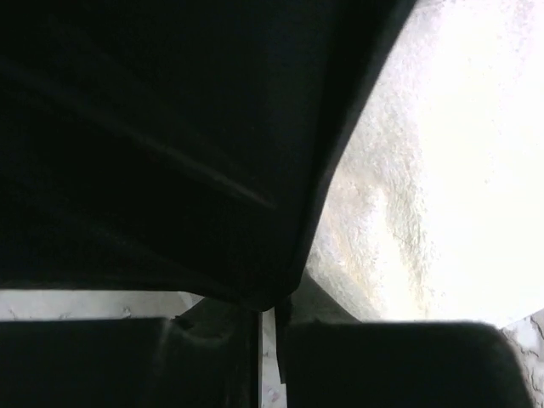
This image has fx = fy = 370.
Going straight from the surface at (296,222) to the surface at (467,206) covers 5.1 in.
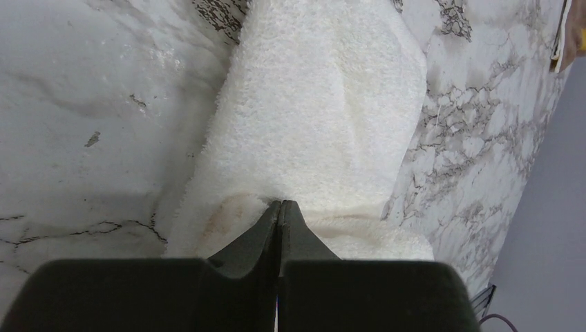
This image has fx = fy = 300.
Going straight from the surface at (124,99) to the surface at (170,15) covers 1.3 in.
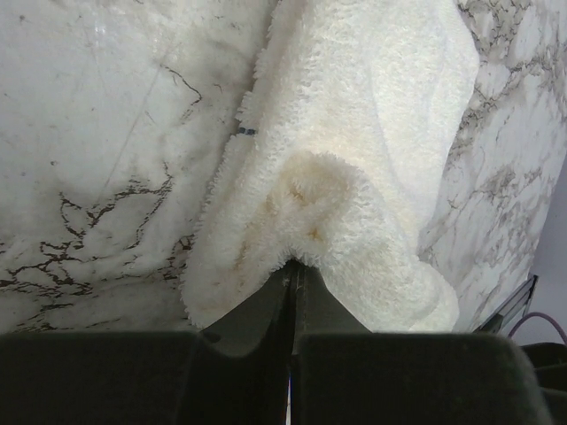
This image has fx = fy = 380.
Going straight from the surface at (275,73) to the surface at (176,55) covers 1.3 in.
